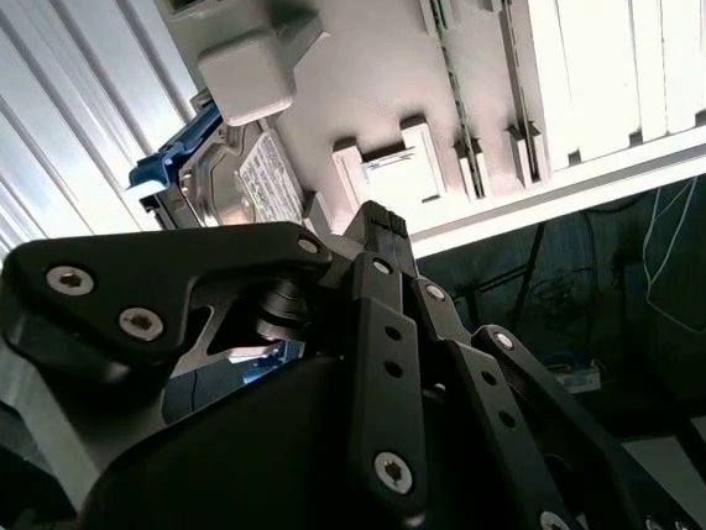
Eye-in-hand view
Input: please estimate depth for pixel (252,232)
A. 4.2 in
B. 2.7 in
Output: A
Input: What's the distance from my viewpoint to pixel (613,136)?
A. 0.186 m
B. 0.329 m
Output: B
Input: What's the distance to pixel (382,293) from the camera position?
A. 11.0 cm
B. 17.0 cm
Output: A
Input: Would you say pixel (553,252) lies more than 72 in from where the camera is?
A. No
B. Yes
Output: A
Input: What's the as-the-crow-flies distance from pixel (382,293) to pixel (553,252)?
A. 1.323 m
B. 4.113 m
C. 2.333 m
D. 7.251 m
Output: A
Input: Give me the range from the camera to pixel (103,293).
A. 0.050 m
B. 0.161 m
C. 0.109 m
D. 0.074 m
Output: D
